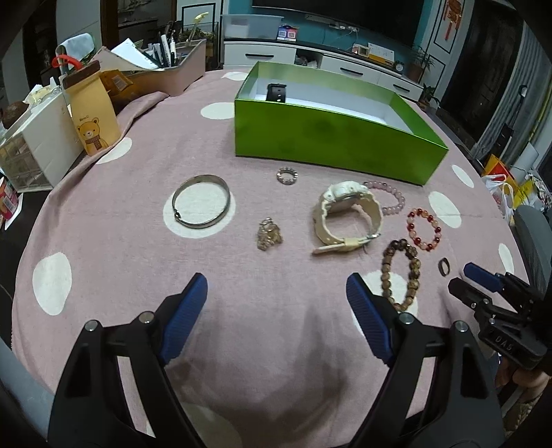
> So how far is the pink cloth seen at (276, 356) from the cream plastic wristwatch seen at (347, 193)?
0.141 metres
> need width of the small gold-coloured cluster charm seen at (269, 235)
0.020 metres
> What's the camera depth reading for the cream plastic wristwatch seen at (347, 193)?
0.173 metres
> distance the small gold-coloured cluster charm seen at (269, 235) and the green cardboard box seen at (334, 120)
0.135 metres
